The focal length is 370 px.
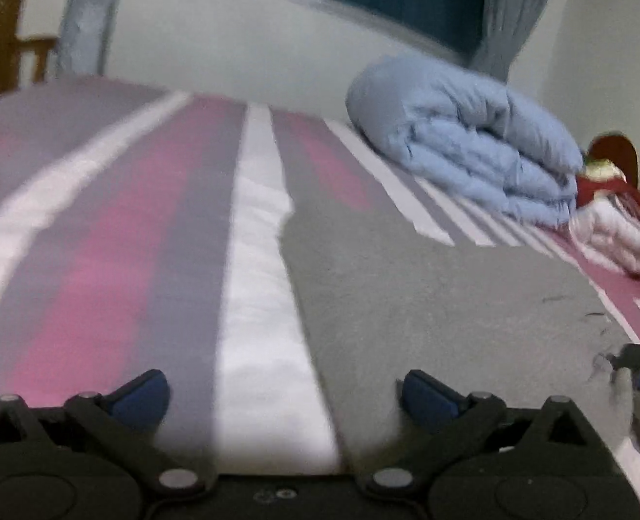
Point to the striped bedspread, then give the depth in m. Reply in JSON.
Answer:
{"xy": [110, 260], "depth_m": 0.212}

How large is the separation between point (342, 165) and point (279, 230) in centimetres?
29.3

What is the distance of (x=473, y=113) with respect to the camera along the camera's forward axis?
661mm

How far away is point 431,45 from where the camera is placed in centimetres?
142.4

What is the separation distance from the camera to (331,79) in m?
1.41

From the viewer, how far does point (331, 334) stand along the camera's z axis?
0.21 metres

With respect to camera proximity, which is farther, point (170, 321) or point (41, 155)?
point (41, 155)

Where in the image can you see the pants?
(433, 293)

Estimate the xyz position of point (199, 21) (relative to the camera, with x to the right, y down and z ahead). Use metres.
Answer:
(-0.446, -0.958, 1.165)

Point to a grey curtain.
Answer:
(515, 10)

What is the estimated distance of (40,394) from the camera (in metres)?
0.12

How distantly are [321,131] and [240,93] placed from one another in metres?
0.75

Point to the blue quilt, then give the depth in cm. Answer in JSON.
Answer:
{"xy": [466, 151], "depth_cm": 69.3}

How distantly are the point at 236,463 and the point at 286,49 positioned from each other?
150.8 centimetres

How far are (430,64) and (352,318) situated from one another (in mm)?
689

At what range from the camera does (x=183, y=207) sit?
29.9 cm

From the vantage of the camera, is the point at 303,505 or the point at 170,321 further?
the point at 170,321

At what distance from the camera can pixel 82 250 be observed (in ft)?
0.69

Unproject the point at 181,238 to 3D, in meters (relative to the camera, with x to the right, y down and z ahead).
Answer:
(-0.102, -0.017, 0.258)

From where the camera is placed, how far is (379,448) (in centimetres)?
14.9

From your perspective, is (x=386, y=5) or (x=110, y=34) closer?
(x=110, y=34)
